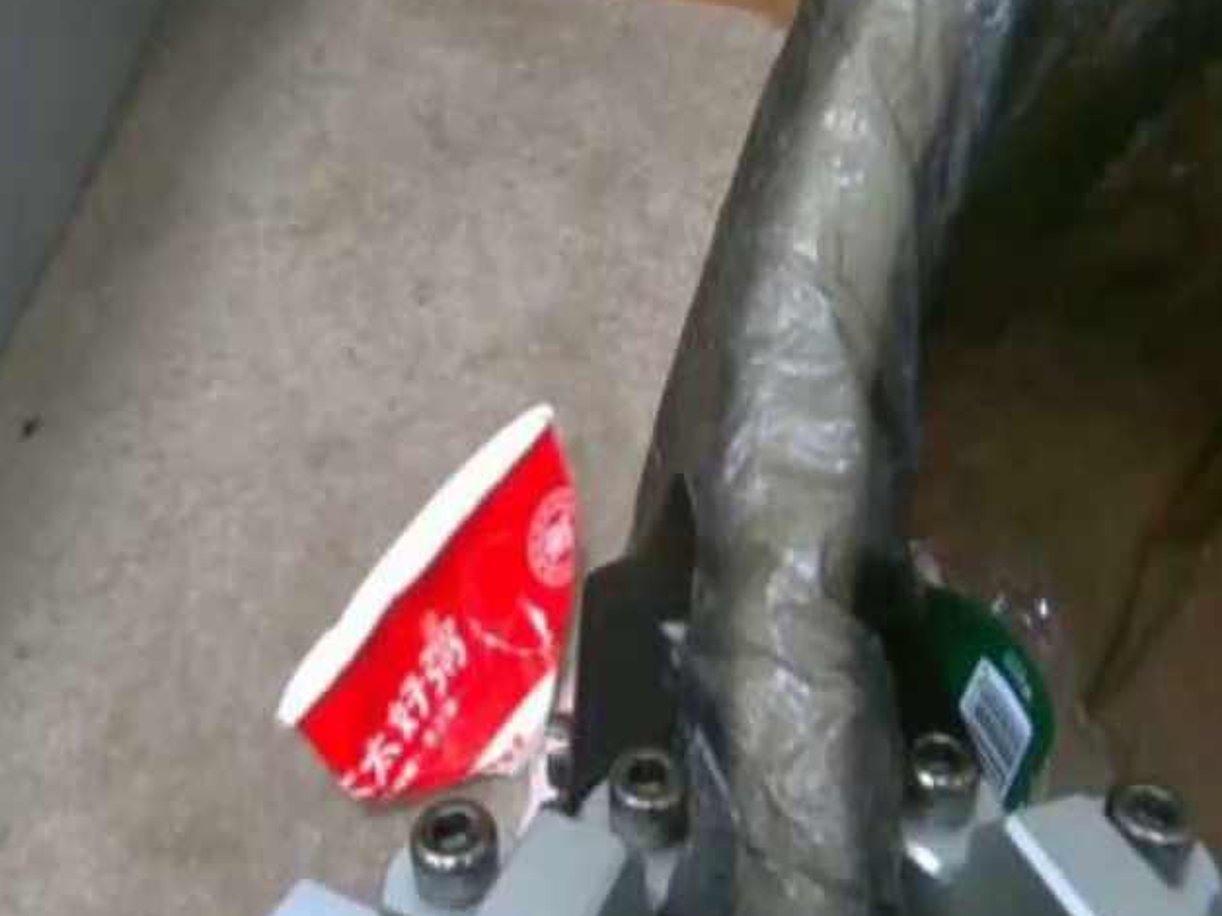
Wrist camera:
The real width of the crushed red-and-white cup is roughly 3.9 inches.
